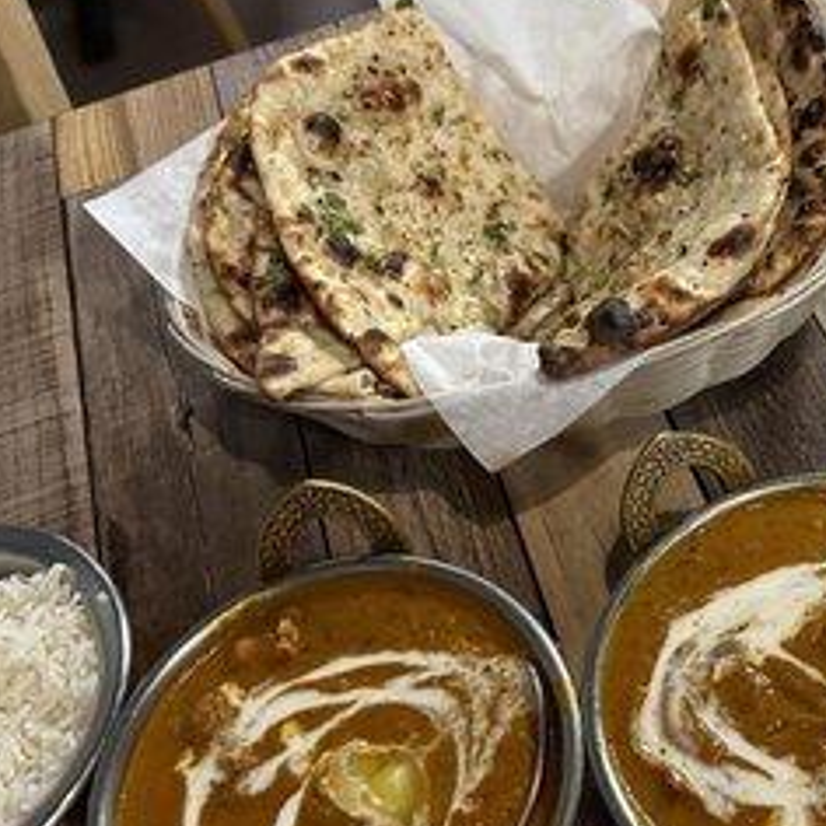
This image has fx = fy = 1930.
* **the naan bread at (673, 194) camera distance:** 60.5cm
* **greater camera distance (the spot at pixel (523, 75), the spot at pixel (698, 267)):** the spot at pixel (523, 75)
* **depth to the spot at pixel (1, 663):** 50.3cm
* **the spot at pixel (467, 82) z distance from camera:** 66.9cm
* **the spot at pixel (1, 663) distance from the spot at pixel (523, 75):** 27.4cm
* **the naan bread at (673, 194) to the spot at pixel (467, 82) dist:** 10.6cm
